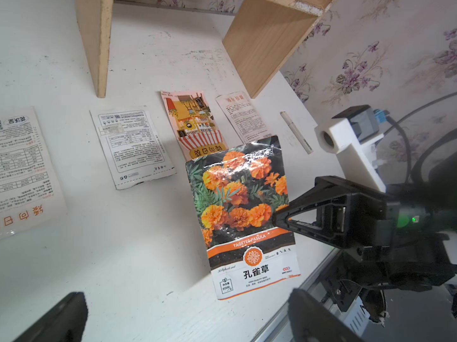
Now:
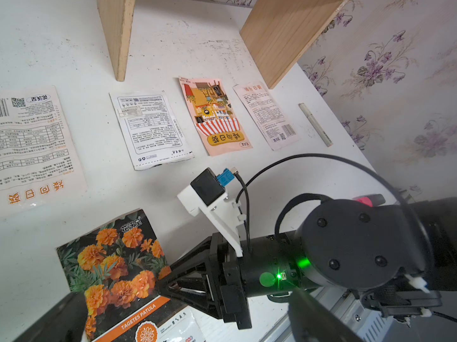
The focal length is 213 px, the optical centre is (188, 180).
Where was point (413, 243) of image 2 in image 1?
moved
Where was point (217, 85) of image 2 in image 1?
[199, 97]
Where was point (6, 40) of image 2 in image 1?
out of view
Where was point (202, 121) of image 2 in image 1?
[184, 135]
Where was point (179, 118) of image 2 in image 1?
[162, 133]
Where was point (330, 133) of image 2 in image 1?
[310, 140]
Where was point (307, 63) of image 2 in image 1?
[289, 70]
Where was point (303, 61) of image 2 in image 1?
[285, 68]
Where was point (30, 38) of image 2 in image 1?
[7, 57]
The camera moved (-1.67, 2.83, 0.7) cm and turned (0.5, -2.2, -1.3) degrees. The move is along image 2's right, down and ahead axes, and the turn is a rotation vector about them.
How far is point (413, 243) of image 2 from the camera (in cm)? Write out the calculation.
Same point in image 1: it moved, so can't triangulate
Depth ≈ 14.8 cm
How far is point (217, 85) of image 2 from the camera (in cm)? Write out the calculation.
Same point in image 1: (199, 97)
Lens distortion: small, but non-square pixels can throw off triangulation
Depth ≈ 47.7 cm
